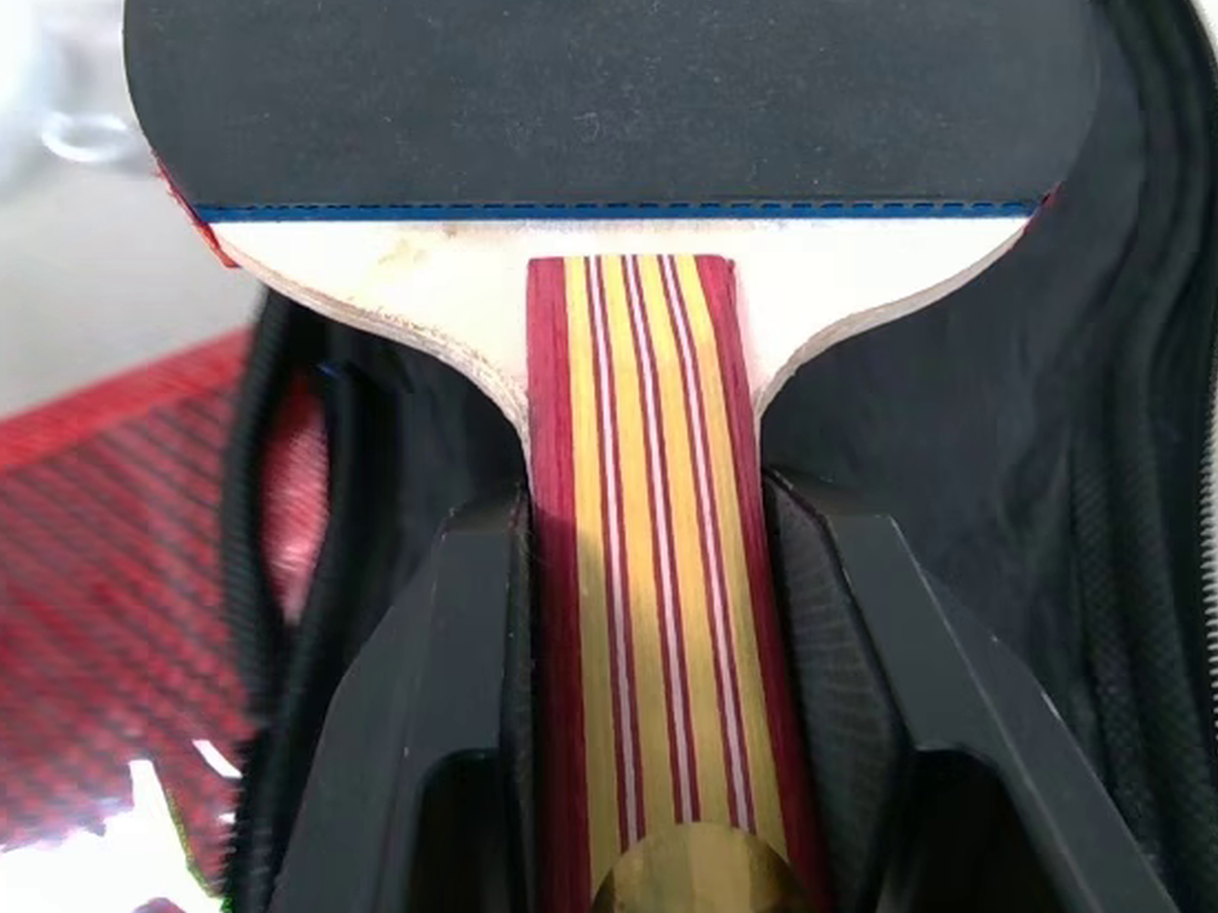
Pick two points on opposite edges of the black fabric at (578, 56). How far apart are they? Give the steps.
True size: about 13.3 cm
Edges: (127, 56), (1090, 56)
Apparent size = 1090 - 127 = 963 px
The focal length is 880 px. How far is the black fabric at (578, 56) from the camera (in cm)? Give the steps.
Depth = focal length * true size / apparent size = 880 * 13.3 / 963 = 12.2 cm
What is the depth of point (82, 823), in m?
0.133
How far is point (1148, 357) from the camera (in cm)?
15.4
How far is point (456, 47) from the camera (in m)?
0.114
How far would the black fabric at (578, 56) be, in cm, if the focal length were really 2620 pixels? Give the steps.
Depth = focal length * true size / apparent size = 2620 * 13.3 / 963 = 36.2 cm
